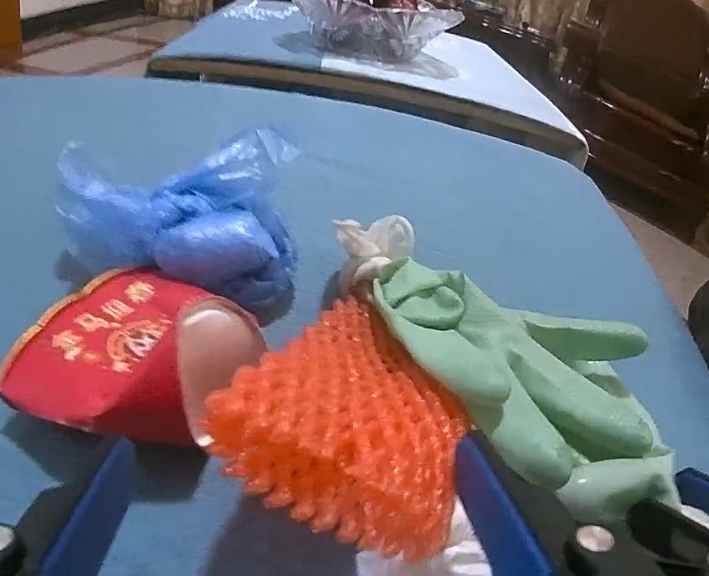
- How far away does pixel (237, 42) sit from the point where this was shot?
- 0.621 m
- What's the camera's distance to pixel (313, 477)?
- 0.107 m
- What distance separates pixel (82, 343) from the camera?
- 0.156 m
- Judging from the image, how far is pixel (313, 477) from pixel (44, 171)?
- 0.305 m
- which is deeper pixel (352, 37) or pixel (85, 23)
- Pixel (85, 23)
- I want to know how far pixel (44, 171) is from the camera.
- 0.293 m
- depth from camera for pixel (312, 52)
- 0.611 m
